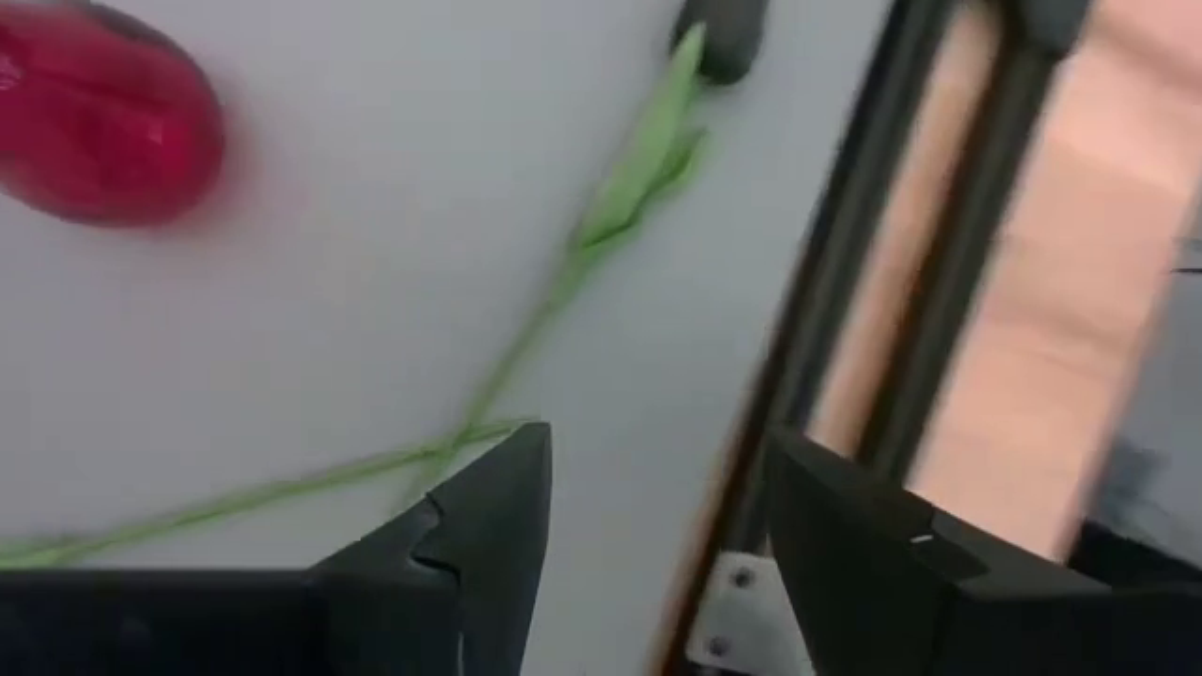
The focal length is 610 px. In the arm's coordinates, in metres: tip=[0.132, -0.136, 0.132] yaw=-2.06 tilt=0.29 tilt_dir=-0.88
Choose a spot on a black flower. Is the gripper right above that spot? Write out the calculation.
Black flower: pixel (720, 34)
Spot straight below the gripper: (593, 358)
Error right in the image ≈ 0.047 m
Error up in the image ≈ 0.121 m
Image right, in the arm's axes = (cos(yaw), sin(yaw)) = (cos(-2.06), sin(-2.06)) = (-0.470, -0.883)
Image up, in the arm's axes = (-sin(yaw), cos(yaw)) = (0.883, -0.470)
Move = error right * image right + error up * image up = 0.047 * (-0.470, -0.883) + 0.121 * (0.883, -0.470) = (0.085, -0.098) m
New position = tip + move = (0.132, -0.136) + (0.085, -0.098) = (0.217, -0.234) m
Distance to move = sqrt(0.085^2 + (-0.098)^2) = 0.130 m
Lined up (within 0.02 m)? 0.130 >= 0.02, so no
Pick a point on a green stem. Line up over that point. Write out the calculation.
Green stem: pixel (562, 282)
Spot straight below the gripper: (593, 358)
Error right in the image ≈ -0.012 m
Error up in the image ≈ 0.030 m
Image right, in the arm's axes = (cos(yaw), sin(yaw)) = (cos(-2.06), sin(-2.06)) = (-0.470, -0.883)
Image up, in the arm's axes = (-sin(yaw), cos(yaw)) = (0.883, -0.470)
Move = error right * image right + error up * image up = -0.012 * (-0.470, -0.883) + 0.030 * (0.883, -0.470) = (0.032, -0.004) m
New position = tip + move = (0.132, -0.136) + (0.032, -0.004) = (0.164, -0.140) m
Distance to move = sqrt(0.032^2 + (-0.004)^2) = 0.032 m
Lined up to begin with (within 0.02 m)? 0.032 >= 0.02, so no
